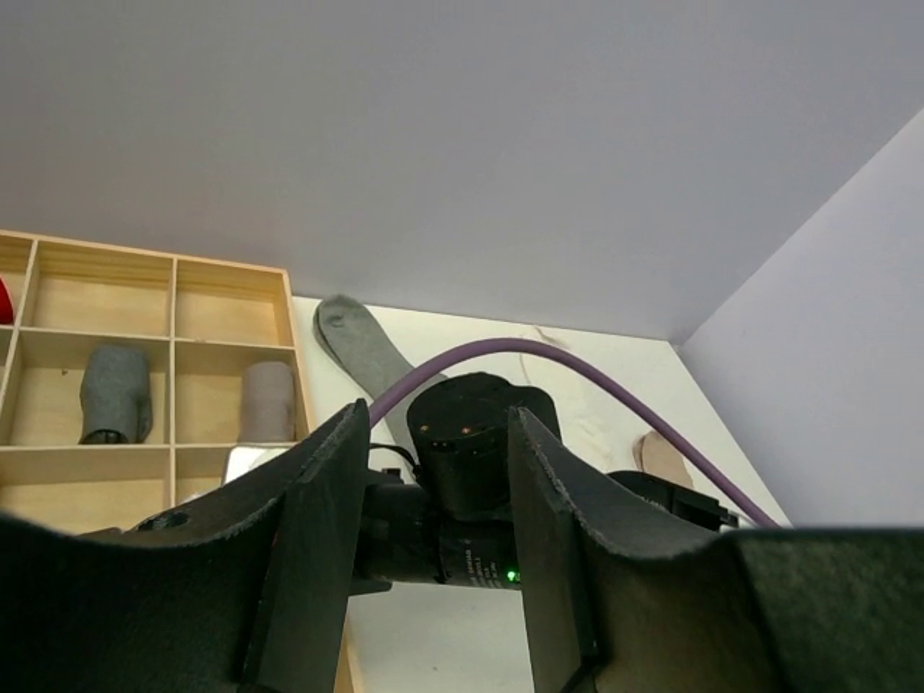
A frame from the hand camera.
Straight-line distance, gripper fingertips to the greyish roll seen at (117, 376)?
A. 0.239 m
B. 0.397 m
B
